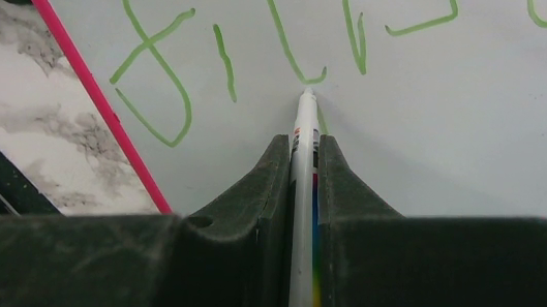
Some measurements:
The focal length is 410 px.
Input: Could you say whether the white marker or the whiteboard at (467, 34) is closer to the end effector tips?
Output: The white marker — that one's closer.
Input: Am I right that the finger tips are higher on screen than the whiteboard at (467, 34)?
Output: No.
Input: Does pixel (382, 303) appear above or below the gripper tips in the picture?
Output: Pixel (382, 303) appears below the gripper tips in the picture.
